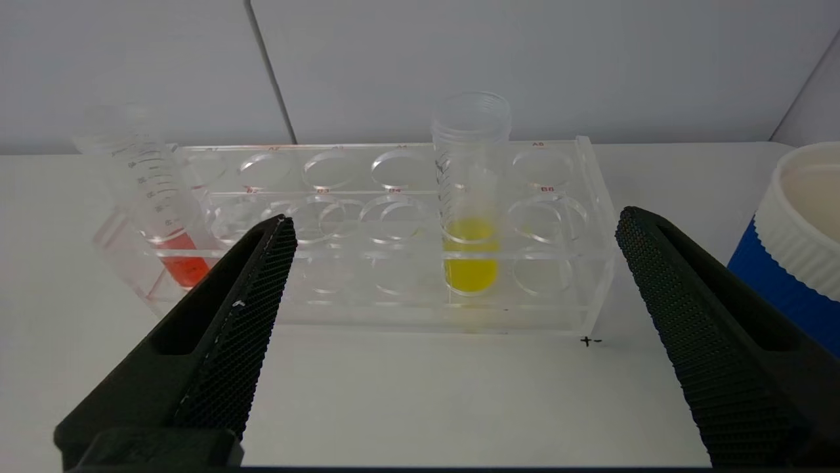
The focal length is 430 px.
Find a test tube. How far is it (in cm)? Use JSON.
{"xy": [118, 136], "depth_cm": 17.2}
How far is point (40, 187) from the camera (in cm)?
35.1
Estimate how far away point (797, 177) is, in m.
0.17
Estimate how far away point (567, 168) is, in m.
0.21
